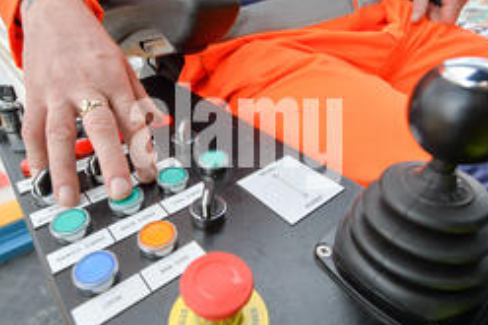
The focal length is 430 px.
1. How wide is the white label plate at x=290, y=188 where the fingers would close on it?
54 mm.
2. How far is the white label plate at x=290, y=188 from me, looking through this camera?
367 mm.
